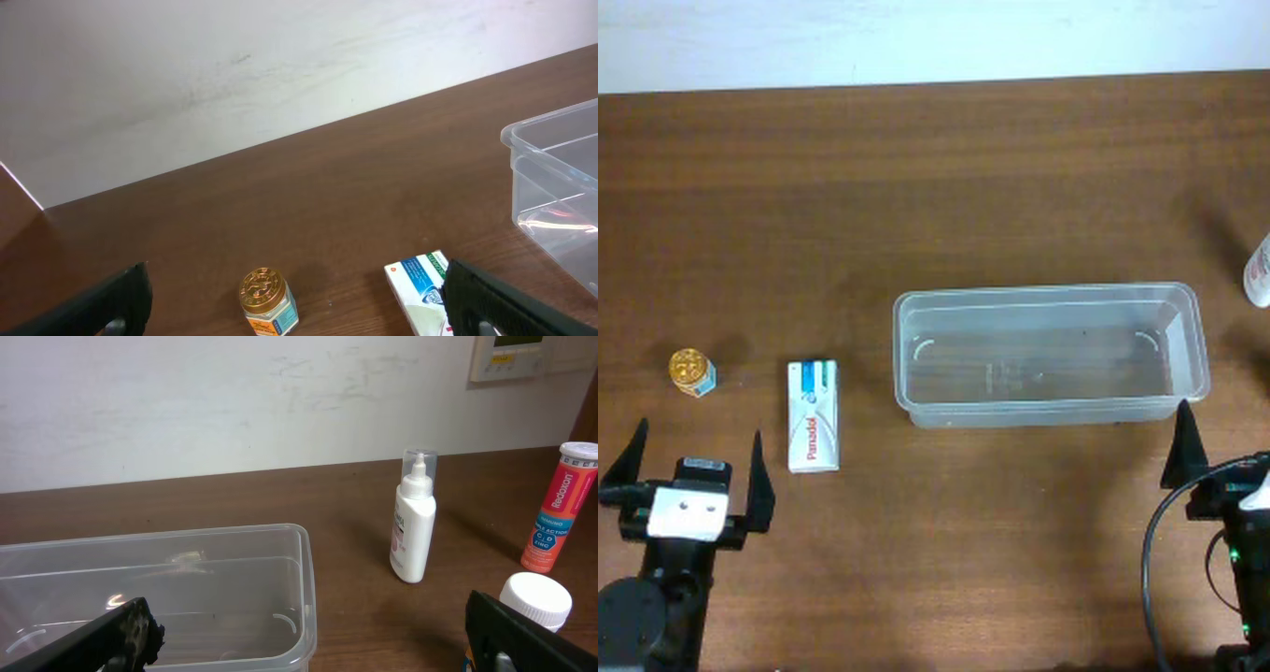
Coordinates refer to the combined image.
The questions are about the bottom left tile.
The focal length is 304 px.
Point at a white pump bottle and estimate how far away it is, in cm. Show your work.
Pixel: (414, 526)
Edges: (393, 514), (435, 518)
Span in pixels = √((435 - 393)² + (518 - 514)²) = 42 px
Real span ≈ 3.8 cm
Depth = focal length × real span / span in pixels = 304 × 3.8 / 42 = 27.5 cm
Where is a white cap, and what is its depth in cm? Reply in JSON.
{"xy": [535, 600], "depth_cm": 16.3}
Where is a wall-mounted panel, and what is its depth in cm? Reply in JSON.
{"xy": [510, 358], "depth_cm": 52.5}
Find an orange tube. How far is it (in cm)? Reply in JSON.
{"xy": [558, 509], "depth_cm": 28.8}
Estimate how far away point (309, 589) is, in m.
0.20
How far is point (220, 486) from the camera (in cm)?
57.4
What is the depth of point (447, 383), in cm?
55.5
